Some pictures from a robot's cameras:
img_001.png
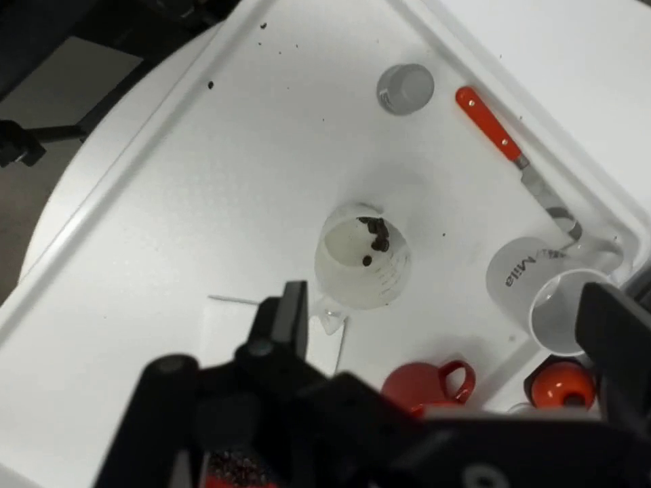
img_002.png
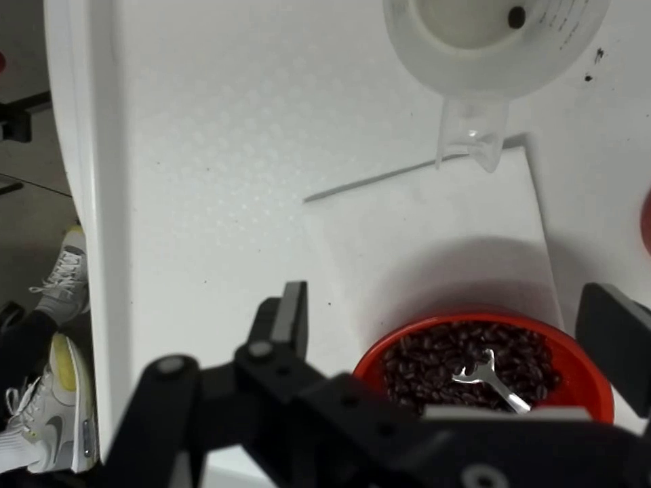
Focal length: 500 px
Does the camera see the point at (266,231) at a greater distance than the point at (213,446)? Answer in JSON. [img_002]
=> {"answer": true}
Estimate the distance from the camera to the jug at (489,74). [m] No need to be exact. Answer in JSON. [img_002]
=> {"answer_m": 0.25}
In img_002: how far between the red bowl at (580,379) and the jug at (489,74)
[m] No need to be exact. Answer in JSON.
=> {"answer_m": 0.19}
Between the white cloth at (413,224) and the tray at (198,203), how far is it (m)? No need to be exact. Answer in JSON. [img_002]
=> {"answer_m": 0.15}
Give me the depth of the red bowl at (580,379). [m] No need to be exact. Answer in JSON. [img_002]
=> {"answer_m": 0.29}
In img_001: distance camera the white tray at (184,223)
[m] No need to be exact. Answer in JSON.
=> {"answer_m": 0.49}
